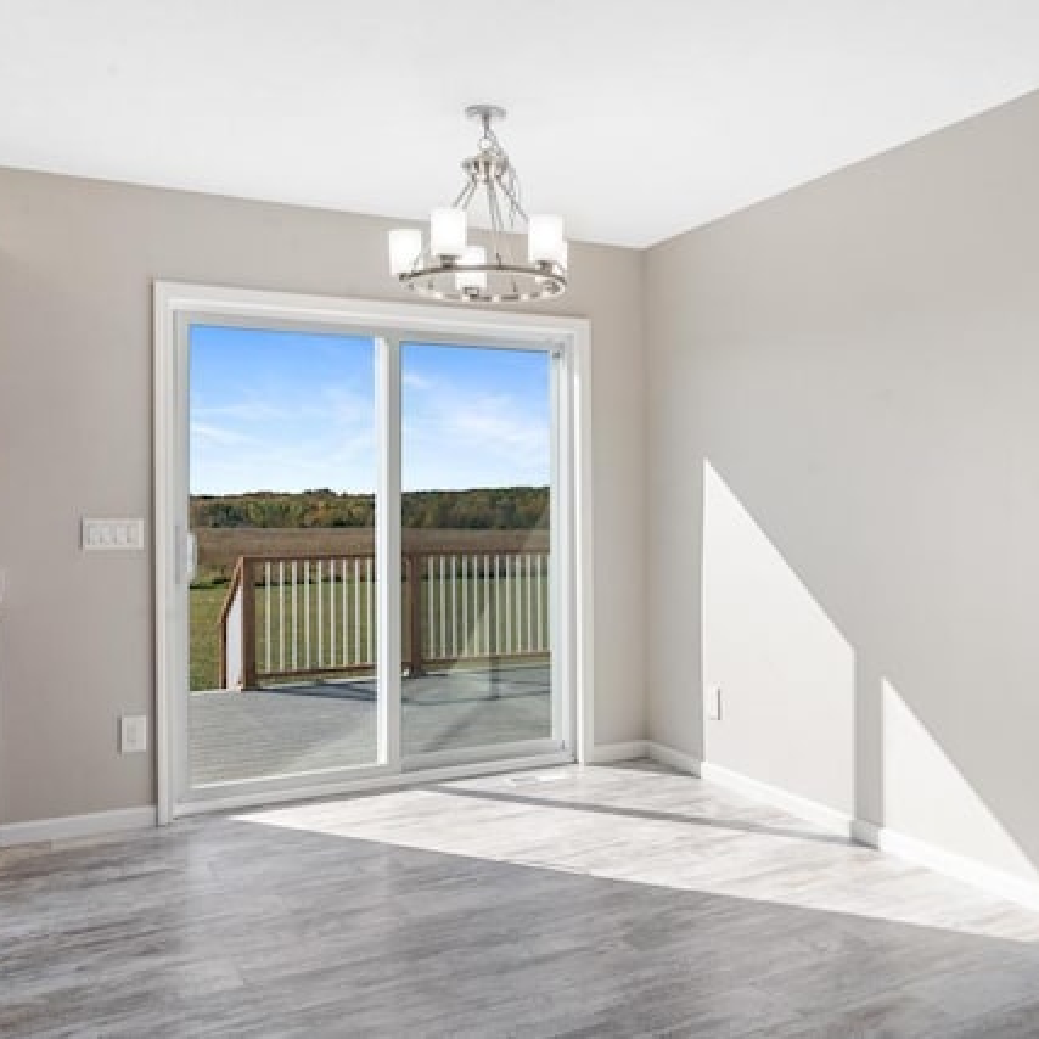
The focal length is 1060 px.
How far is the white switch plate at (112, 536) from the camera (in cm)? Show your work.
Opposite edges: (79, 534), (146, 534)
Real size ≈ 25.2 cm
Size in pixels = 146 - 79 = 67 px
Distance = focal length · real size / size in pixels = 1060 · 25.2 / 67 = 398.7 cm
